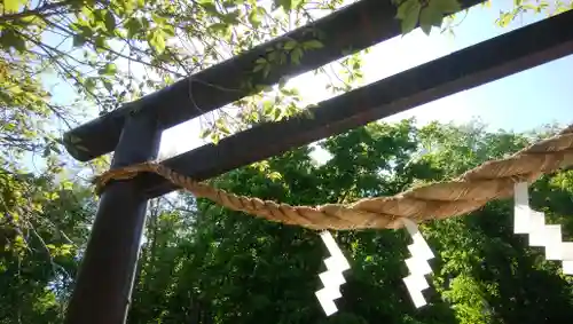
Determine the length of the hanging paper streamer @ (417, 263).
Answer:
0.36m
How wide is the hanging paper streamer @ (417, 263) where the fingers would close on it?
Answer:
0.10m
